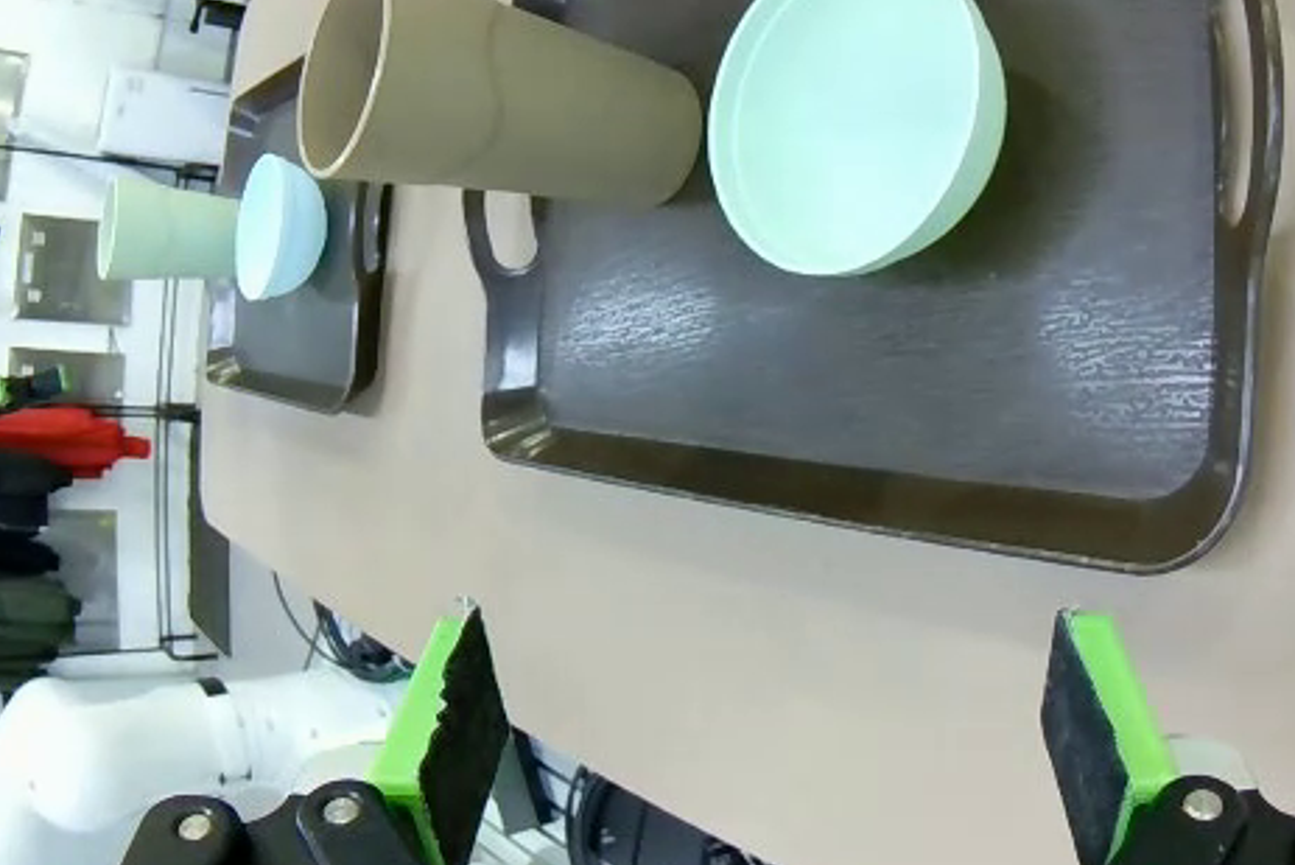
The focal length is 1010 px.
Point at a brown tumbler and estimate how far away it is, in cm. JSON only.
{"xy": [496, 85], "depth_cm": 36.9}
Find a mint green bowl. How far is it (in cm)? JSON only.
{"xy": [857, 104], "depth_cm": 37.2}
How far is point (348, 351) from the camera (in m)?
0.72
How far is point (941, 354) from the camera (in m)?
0.36
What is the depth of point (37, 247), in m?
3.23
